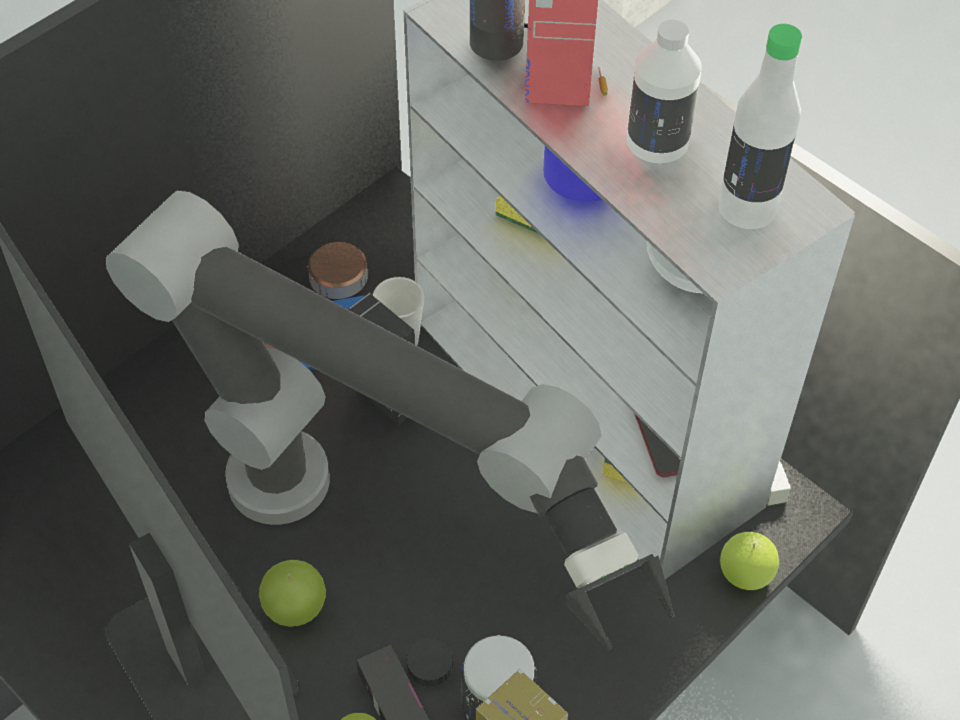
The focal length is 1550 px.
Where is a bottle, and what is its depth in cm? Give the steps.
Pixel: (664, 96)
Endpoints: (632, 87), (696, 95)
Apparent size = √((696 − 632)² + (95 − 87)²) = 64 px
Physical size ≈ 6.4 cm
Distance = focal length × physical size ÷ apparent size = 1550 × 6.4 ÷ 64 = 155.0 cm
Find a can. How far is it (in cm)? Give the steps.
Pixel: (337, 270)
Endpoints: (308, 270), (366, 270)
Apparent size = 366 − 308 = 58 px
Physical size ≈ 8.3 cm
Distance = focal length × physical size ÷ apparent size = 1550 × 8.3 ÷ 58 = 221.8 cm
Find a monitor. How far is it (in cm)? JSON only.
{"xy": [161, 557], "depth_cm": 167.4}
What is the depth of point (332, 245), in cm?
225.3
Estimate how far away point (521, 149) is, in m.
1.818
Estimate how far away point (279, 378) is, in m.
1.881
